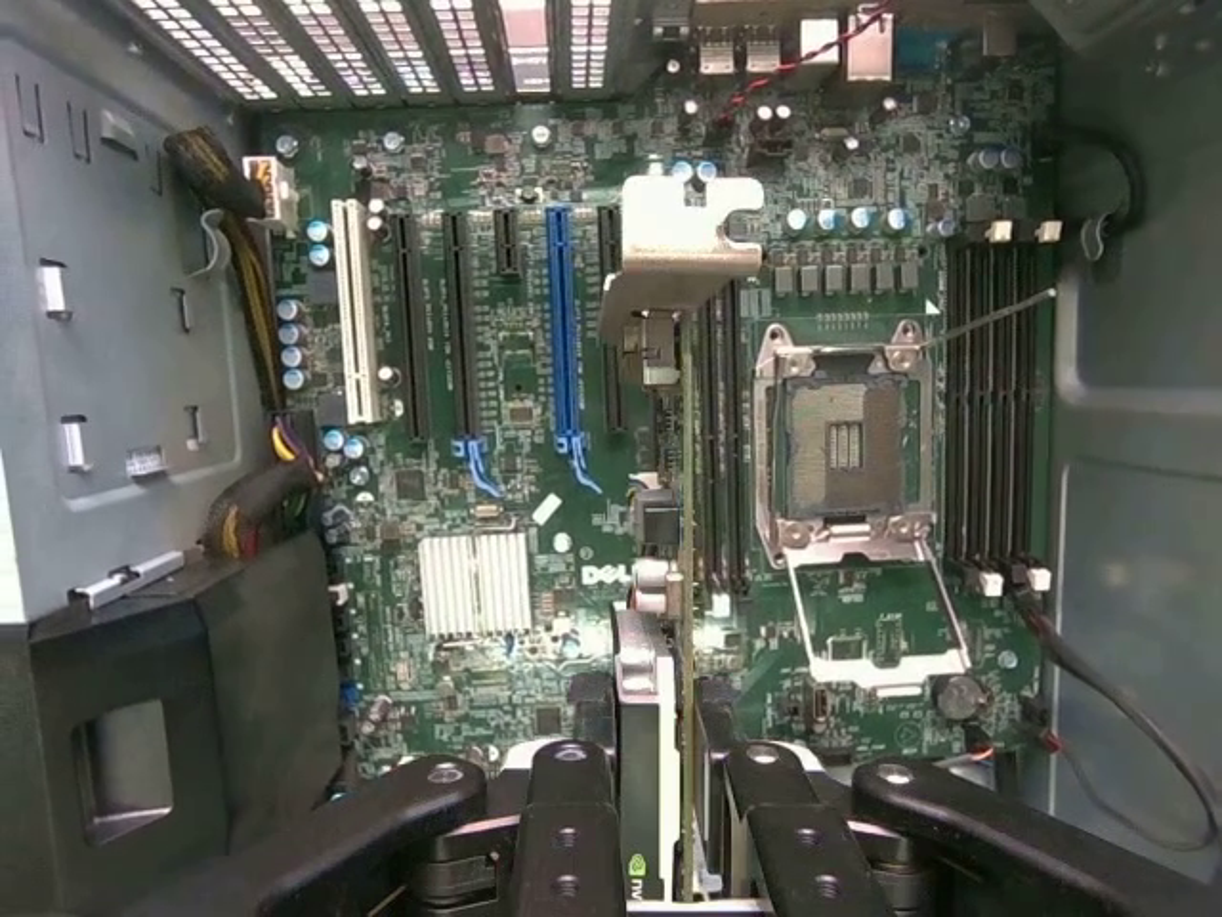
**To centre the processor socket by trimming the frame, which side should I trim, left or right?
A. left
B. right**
A

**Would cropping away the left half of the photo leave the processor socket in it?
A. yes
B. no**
A

